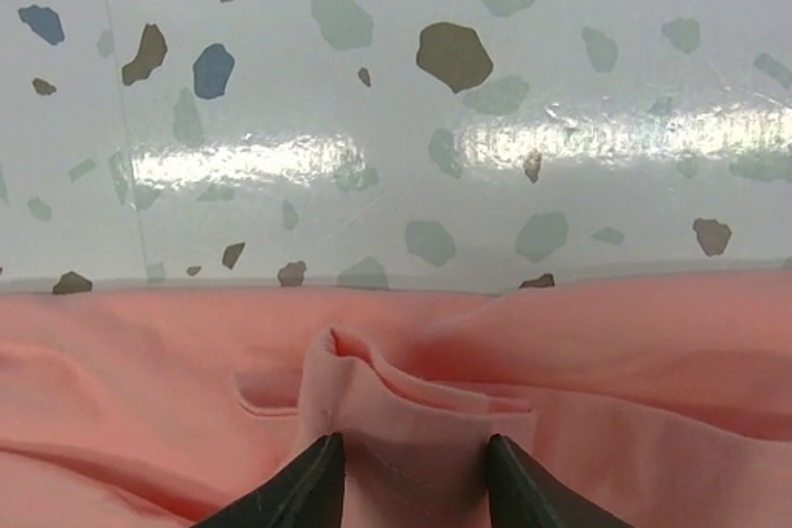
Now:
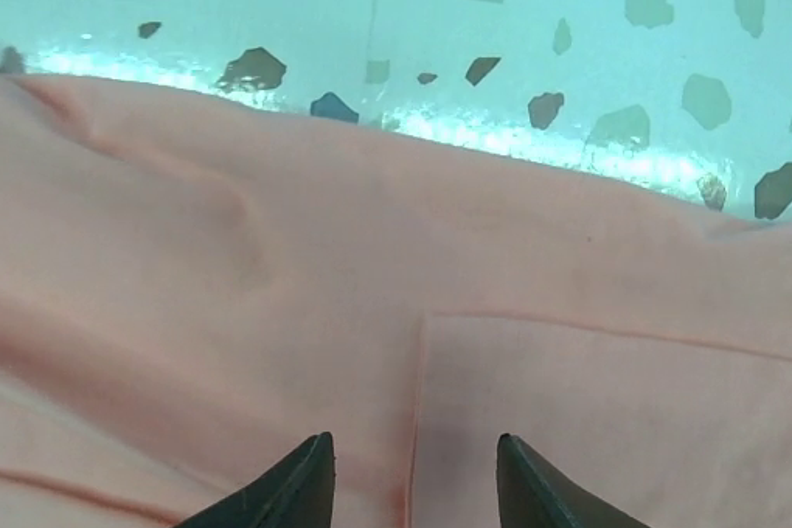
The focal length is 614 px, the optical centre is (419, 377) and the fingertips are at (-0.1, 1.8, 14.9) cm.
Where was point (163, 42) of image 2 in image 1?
[6, 280]
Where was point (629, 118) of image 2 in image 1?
[365, 269]
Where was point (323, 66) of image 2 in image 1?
[117, 276]
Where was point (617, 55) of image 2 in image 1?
[339, 219]
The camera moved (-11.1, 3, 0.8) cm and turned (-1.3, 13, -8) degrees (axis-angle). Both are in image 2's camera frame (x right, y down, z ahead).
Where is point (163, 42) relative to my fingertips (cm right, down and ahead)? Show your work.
Match in image 1: (6, 280)
Lens distortion: small
With the camera's turn undone = (6, 280) rotated by (1.3, -13, 8) degrees = (-216, 163)
Parallax in x = -216 − 163 = -379 px
Pixels from centre = -216 − 419 = -635 px
Depth = (focal length × move right − pixels from centre × move ahead) ÷ parallax = (614 × (-11.1) − (-635) × 0.8) ÷ (-379) = (-6815.4 − (-508)) ÷ (-379) = -6307.4 ÷ (-379) = 16.6 cm
Right of the camera ≈ -7.0 cm
Down from the camera ≈ -9.2 cm
Offset = (right, down, depth) − fingertips = (-7.0, -9.2, 16.6) − (-0.1, 1.8, 14.9) = (-6.9, -11.0, 1.7) cm
Between the fingers? no
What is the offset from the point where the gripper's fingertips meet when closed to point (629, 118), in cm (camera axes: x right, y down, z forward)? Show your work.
Match in image 1: (365, 269)
Lens distortion: small
With the camera's turn undone = (365, 269) rotated by (1.3, -13, 8) degrees = (237, 233)
Parallax in x = 237 − 629 = -392 px
Pixels from centre = 237 − 419 = -182 px
Depth = (focal length × move right − pixels from centre × move ahead) ÷ parallax = (614 × (-11.1) − (-182) × 0.8) ÷ (-392) = (-6815.4 − (-145.6)) ÷ (-392) = -6669.8 ÷ (-392) = 17.0 cm
Right of the camera ≈ 5.9 cm
Down from the camera ≈ -7.3 cm
Offset = (right, down, depth) − fingertips = (5.9, -7.3, 17.0) − (-0.1, 1.8, 14.9) = (6.0, -9.1, 2.1) cm
Between the fingers? no
